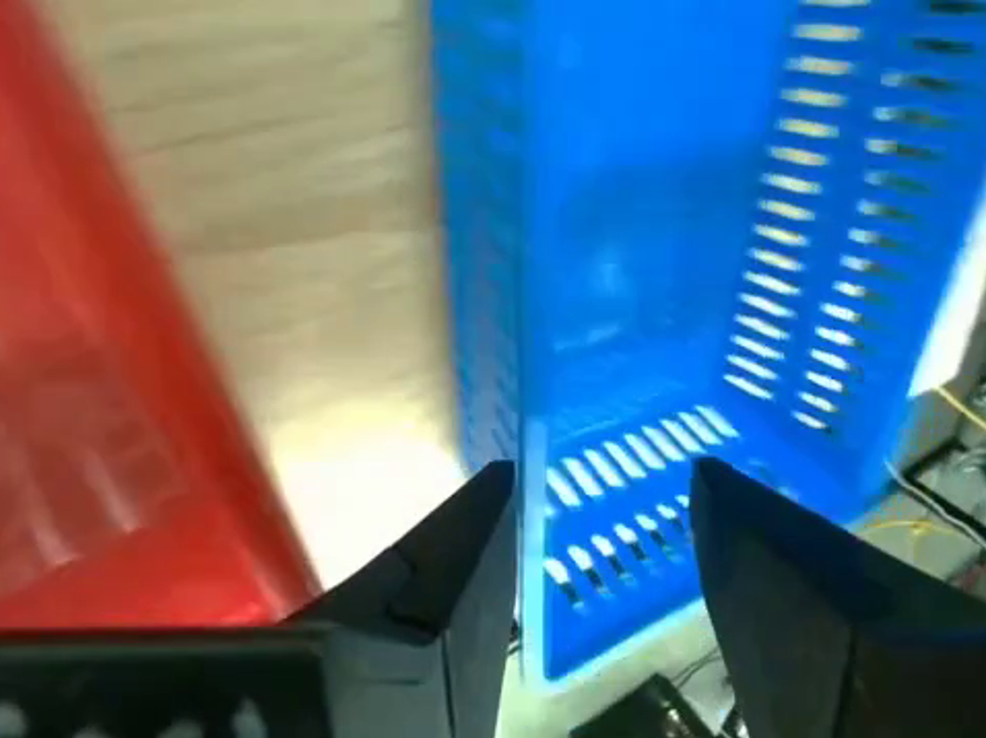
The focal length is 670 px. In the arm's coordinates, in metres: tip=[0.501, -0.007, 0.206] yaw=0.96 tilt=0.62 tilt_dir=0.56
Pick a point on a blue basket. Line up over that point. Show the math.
Blue basket: pixel (700, 310)
Going straight down, the gripper lands at: (488, 367)
Offset right in the image ≈ 0.086 m
Offset up in the image ≈ -0.023 m, after correcting for the viewing angle (in raw pixels, the point is above the landing spot)
Image right, in the arm's axes = (cos(yaw), sin(yaw)) = (cos(0.96), sin(0.96)) = (0.574, 0.819)
Image up, in the arm's axes = (-sin(yaw), cos(yaw)) = (-0.819, 0.574)
Move = offset right × image right + offset up × image up = 0.086 × (0.574, 0.819) + (-0.023) × (-0.819, 0.574) = (0.068, 0.057) m
Target = tip + move = (0.501, -0.007) + (0.068, 0.057) = (0.569, 0.050) m
Distance to move = √(0.068² + 0.057²) = 0.089 m
Lined up before the move (within 0.02 m)? 0.089 ≥ 0.02, so no
